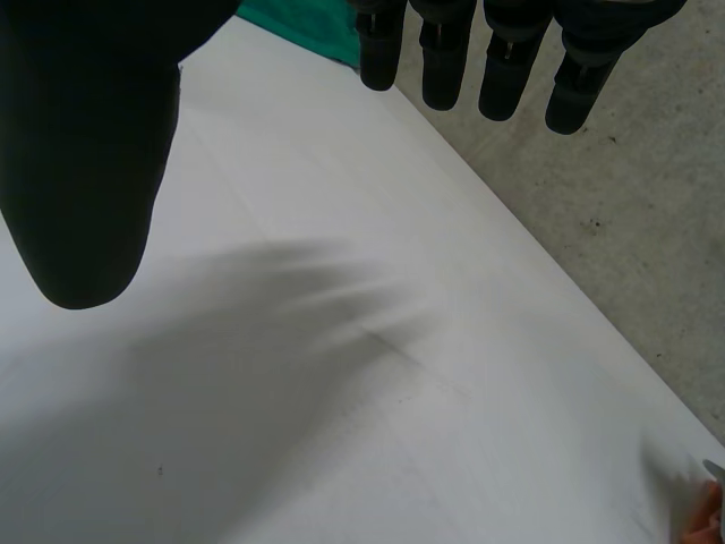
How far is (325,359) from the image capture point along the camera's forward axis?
0.676 feet

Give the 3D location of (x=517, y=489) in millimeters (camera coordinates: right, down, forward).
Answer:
(82, 115, 230)

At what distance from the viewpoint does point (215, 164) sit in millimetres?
256

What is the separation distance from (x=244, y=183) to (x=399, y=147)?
293 millimetres

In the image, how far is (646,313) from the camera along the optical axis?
60.6 cm

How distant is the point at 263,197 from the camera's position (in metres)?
0.265

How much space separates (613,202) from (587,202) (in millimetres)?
33

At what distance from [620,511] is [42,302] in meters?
0.333

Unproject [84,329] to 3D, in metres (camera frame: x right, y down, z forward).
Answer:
(-0.089, 0.020, 0.144)

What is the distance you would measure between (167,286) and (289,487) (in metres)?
0.089

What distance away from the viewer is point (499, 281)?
425mm

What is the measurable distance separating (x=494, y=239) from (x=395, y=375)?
326 mm

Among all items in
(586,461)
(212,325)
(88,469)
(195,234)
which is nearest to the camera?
(88,469)

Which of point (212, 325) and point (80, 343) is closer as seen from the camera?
point (80, 343)

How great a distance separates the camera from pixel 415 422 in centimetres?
21.5

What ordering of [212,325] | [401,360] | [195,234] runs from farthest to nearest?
[401,360] > [195,234] > [212,325]

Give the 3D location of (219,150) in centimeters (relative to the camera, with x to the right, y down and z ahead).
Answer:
(-8.4, -7.1, 26.9)

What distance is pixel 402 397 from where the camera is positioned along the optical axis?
8.76 inches

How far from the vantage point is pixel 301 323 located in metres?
0.213

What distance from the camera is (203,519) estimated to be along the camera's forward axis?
0.420 feet

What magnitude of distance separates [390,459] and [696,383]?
0.585 m

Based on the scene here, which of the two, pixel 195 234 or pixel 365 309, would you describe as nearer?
pixel 195 234

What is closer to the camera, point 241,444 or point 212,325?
point 241,444
